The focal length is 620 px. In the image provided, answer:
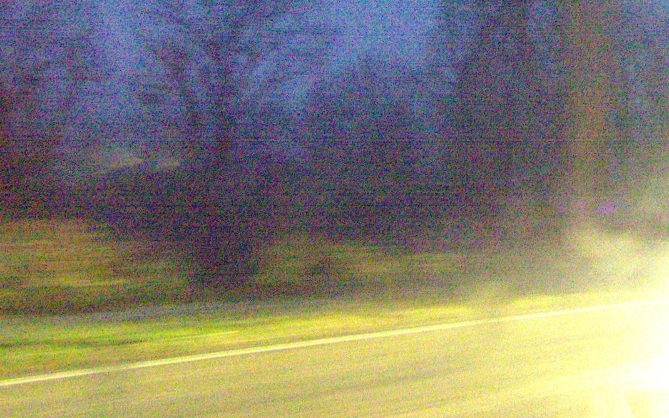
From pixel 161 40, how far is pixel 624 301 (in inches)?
1517

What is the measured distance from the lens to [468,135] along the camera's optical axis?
44.6 m

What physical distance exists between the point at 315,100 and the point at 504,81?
17299 mm

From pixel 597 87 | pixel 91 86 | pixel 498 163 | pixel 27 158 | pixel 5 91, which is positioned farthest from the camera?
pixel 498 163

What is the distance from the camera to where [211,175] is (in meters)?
38.1

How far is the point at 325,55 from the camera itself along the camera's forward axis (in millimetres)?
36177

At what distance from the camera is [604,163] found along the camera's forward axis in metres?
14.3

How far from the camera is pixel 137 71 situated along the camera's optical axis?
4310 centimetres

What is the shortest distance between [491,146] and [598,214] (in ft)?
129

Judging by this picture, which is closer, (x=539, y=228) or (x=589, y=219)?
(x=589, y=219)

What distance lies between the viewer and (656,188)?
48.7m

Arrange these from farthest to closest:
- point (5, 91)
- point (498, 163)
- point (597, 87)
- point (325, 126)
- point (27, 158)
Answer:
point (325, 126)
point (498, 163)
point (27, 158)
point (5, 91)
point (597, 87)

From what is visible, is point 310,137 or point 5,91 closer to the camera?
point 5,91

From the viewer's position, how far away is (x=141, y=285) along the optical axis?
9880 mm

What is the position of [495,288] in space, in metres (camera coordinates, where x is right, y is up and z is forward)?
(2.31, -1.09, 8.64)

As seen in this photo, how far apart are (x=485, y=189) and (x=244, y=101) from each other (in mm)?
18302

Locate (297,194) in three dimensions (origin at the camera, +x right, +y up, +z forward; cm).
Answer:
(-216, 88, 3824)

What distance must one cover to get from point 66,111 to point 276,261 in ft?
121

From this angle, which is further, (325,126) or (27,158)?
(325,126)

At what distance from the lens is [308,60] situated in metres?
36.2

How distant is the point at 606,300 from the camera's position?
23.4 ft

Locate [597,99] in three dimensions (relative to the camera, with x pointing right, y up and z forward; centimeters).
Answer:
(629, 251, 1403)

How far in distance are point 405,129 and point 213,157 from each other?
14491 millimetres
